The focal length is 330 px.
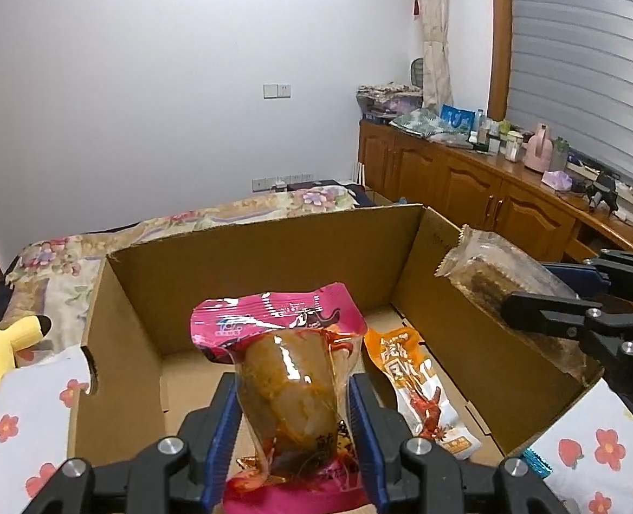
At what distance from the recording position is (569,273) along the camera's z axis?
15.1cm

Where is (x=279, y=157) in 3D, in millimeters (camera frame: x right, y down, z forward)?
(-225, -640, 2053)

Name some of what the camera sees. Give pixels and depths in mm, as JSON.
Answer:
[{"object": "orange snack packet", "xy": [418, 386], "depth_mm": 267}, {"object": "pink snack pouch", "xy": [285, 365], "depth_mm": 109}, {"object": "wooden cabinet", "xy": [488, 186], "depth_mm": 1338}, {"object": "flowered cover", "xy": [44, 424], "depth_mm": 205}, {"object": "open cardboard box", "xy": [277, 246], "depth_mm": 290}]

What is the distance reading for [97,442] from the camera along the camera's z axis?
120mm

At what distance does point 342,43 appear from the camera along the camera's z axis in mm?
1811

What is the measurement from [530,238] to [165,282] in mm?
1381

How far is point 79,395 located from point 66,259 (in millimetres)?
1076

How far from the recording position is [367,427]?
83mm

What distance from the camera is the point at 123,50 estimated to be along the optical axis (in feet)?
4.248

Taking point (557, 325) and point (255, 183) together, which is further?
point (255, 183)

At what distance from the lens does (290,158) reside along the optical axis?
2084 mm

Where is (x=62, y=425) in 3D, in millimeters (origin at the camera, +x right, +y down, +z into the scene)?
(-234, 149, 210)

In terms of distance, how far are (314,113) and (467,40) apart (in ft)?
3.631

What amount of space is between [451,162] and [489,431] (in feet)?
4.974

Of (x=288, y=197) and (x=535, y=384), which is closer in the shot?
(x=535, y=384)

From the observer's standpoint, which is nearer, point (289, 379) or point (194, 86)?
point (289, 379)

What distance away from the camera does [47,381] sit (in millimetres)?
247

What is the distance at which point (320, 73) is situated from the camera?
1.869m
